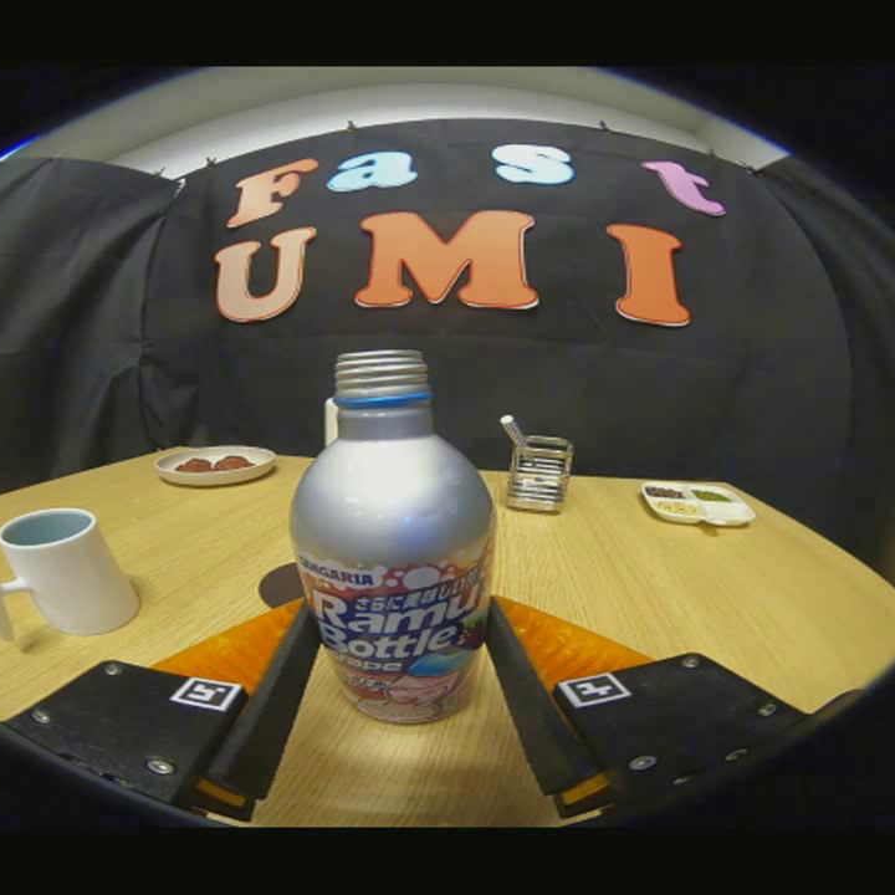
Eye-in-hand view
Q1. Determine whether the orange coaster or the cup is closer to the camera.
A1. The orange coaster.

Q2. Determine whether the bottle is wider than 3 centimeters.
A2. Yes.

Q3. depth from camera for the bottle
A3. 10.4 centimeters.

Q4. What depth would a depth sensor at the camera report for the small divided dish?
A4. 48.7 centimeters.

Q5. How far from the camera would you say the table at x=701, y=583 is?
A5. 28.0 centimeters.

